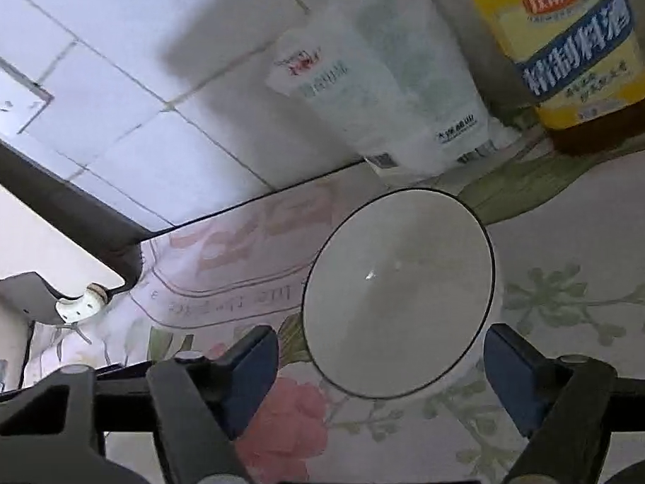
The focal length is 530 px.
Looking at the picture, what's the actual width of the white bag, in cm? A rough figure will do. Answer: around 9 centimeters
